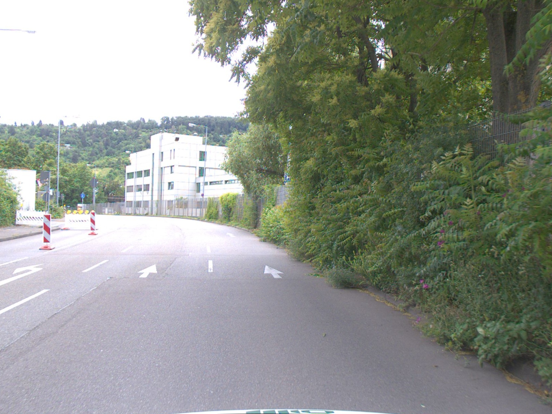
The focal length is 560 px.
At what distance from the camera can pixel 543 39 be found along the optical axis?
14.3 feet

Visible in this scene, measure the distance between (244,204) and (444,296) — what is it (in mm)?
39324

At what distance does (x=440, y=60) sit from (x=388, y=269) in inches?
131

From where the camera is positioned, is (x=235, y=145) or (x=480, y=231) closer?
(x=480, y=231)

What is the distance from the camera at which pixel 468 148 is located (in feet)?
24.2

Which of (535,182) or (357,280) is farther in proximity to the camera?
(357,280)

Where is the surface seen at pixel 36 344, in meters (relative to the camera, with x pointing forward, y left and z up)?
(6.38, 2.77, -1.52)

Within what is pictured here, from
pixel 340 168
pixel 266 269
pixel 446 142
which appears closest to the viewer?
pixel 446 142

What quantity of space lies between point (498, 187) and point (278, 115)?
37.9 ft

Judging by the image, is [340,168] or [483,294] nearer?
[483,294]

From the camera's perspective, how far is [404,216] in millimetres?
9148

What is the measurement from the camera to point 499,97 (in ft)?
32.3

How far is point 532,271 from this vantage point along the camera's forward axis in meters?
5.10

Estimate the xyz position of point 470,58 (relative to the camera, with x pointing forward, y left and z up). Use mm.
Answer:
(9150, -3167, 2309)

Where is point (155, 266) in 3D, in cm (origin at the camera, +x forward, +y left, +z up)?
(1530, 333, -157)

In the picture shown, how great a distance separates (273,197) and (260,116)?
15701mm

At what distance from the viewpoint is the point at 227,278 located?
13.1m

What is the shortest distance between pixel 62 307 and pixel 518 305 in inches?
259

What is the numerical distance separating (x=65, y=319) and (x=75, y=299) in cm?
170

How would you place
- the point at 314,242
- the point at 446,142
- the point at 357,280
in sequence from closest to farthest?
the point at 446,142, the point at 357,280, the point at 314,242

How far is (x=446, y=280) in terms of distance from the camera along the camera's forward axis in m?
7.88

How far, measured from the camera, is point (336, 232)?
11.9m

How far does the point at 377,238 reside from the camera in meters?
10.5
